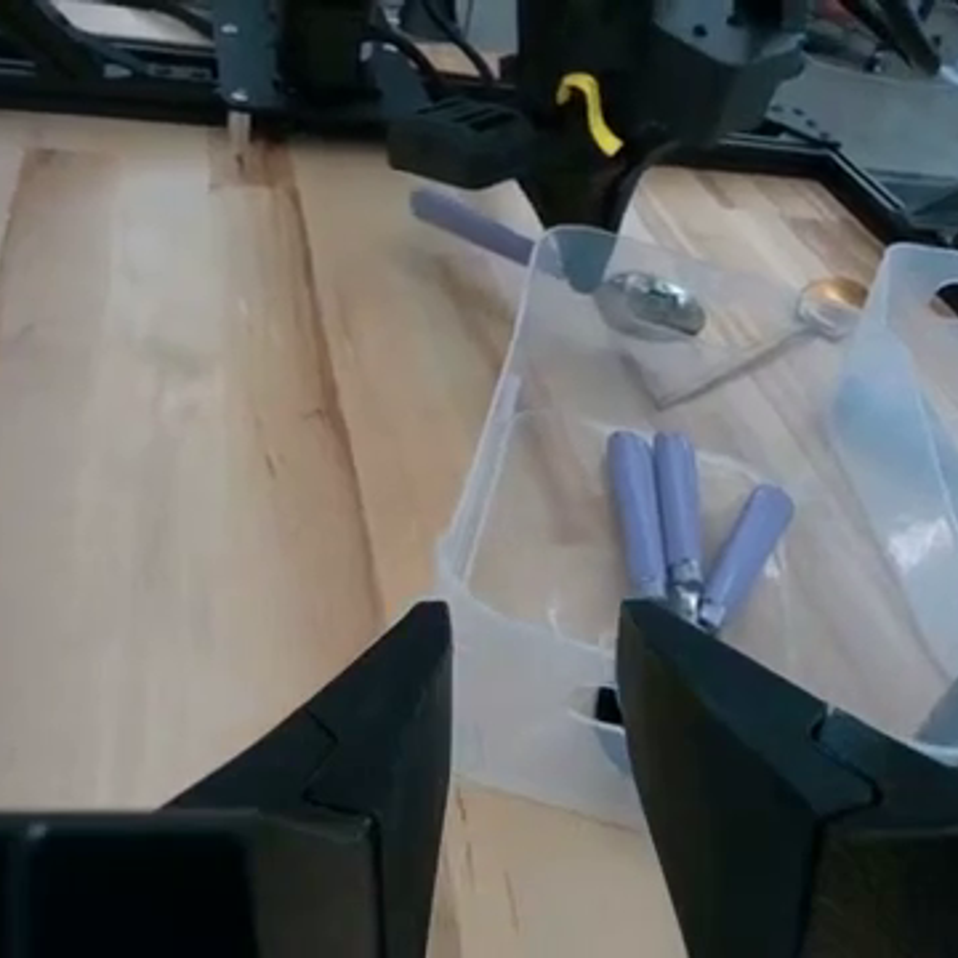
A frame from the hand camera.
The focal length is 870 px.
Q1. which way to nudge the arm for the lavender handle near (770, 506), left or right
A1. right

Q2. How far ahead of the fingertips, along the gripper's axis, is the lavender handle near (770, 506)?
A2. around 22.4 cm

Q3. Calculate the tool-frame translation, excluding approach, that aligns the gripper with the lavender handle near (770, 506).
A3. right: 11.1 cm; down: 7.5 cm

